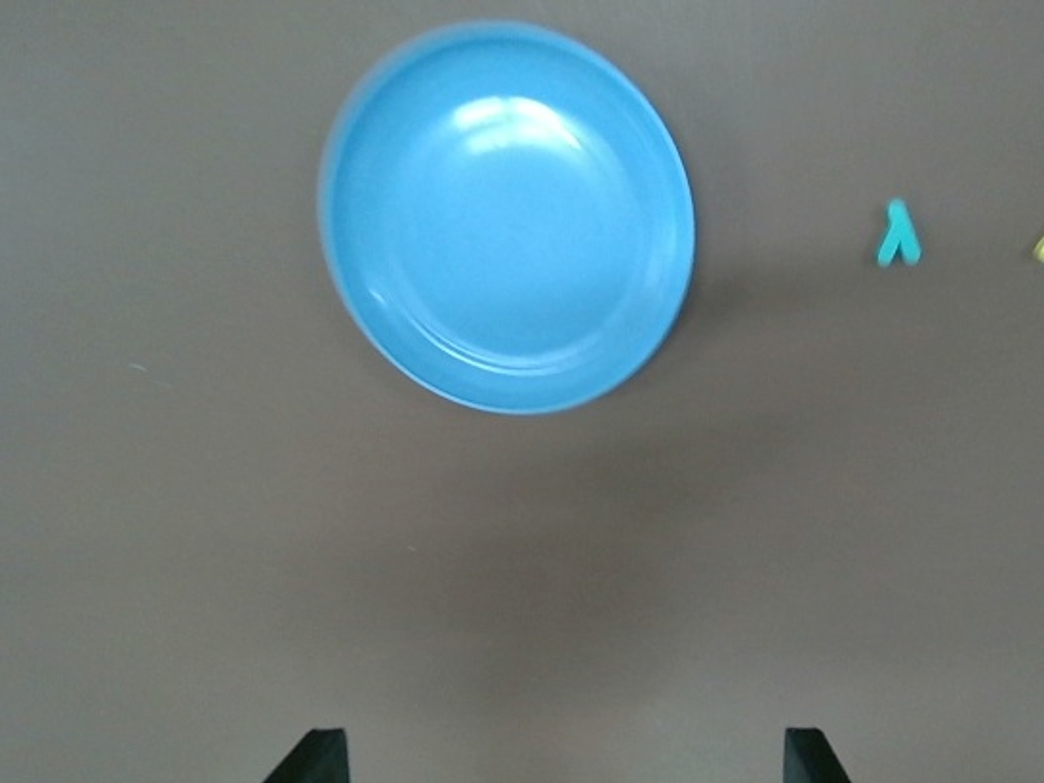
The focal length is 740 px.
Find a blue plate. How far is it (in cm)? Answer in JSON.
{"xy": [505, 210], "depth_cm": 40.3}
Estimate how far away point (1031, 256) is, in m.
0.409
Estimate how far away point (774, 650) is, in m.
0.524
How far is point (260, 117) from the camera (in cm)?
39.6
